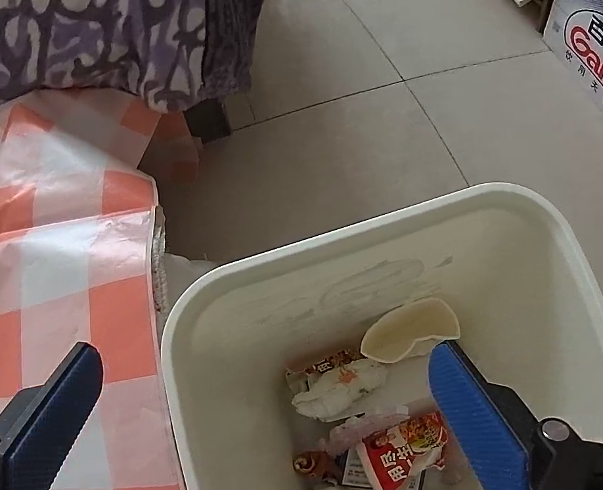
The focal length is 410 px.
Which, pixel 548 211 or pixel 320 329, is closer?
pixel 548 211

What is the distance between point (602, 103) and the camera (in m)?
0.506

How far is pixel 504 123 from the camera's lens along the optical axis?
531 mm

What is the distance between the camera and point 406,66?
23.30 inches

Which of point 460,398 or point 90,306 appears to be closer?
point 460,398

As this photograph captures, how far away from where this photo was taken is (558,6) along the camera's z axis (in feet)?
1.644

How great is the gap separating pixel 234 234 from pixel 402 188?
0.223 metres

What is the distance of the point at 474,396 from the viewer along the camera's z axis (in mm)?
85

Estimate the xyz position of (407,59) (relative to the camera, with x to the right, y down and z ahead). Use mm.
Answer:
(178, -301, 599)

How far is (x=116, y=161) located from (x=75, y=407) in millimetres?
249

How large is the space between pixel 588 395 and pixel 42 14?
1.729ft

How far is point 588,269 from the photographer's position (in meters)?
0.176

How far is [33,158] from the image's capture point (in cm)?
27.1

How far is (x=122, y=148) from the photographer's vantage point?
1.272 ft

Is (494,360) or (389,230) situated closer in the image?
(389,230)

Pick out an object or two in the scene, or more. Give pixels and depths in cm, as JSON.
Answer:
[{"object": "white trash bin", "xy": [596, 292], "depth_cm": 17.1}]

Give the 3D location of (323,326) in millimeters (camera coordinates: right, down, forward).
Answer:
(17, 63, 311)

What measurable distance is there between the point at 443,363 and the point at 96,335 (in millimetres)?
177
